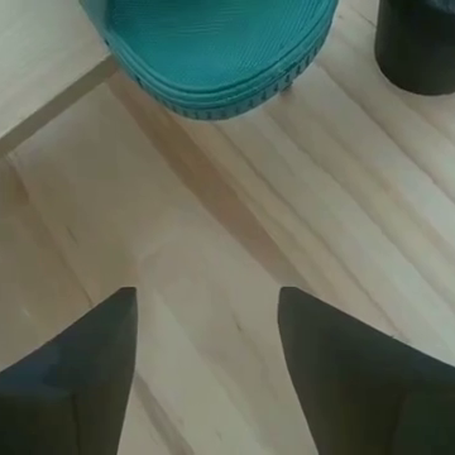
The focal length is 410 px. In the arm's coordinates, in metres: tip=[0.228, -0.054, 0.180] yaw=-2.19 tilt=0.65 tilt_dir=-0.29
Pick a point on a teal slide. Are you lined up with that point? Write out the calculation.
Teal slide: pixel (212, 52)
Spot straight below the gripper: (254, 324)
Offset right in the image ≈ -0.001 m
Offset up in the image ≈ 0.093 m
Image right, in the arm's axes = (cos(yaw), sin(yaw)) = (cos(-2.19), sin(-2.19)) = (-0.580, -0.814)
Image up, in the arm's axes = (-sin(yaw), cos(yaw)) = (0.814, -0.580)
Move = offset right × image right + offset up × image up = -0.001 × (-0.580, -0.814) + 0.093 × (0.814, -0.580) = (0.076, -0.053) m
Target = tip + move = (0.228, -0.054) + (0.076, -0.053) = (0.304, -0.107) m
Length of the move = √(0.076² + (-0.053)²) = 0.093 m
Lined up (within 0.02 m)? 0.093 ≥ 0.02, so no
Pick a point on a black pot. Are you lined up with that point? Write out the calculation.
Black pot: pixel (440, 48)
Spot straight below the gripper: (254, 324)
Offset right in the image ≈ 0.122 m
Offset up in the image ≈ 0.159 m
Image right, in the arm's axes = (cos(yaw), sin(yaw)) = (cos(-2.19), sin(-2.19)) = (-0.580, -0.814)
Image up, in the arm's axes = (-sin(yaw), cos(yaw)) = (0.814, -0.580)
Move = offset right × image right + offset up × image up = 0.122 × (-0.580, -0.814) + 0.159 × (0.814, -0.580) = (0.059, -0.192) m
Target = tip + move = (0.228, -0.054) + (0.059, -0.192) = (0.287, -0.246) m
Length of the move = √(0.059² + (-0.192)²) = 0.201 m
Lined up (within 0.02 m)? 0.201 ≥ 0.02, so no
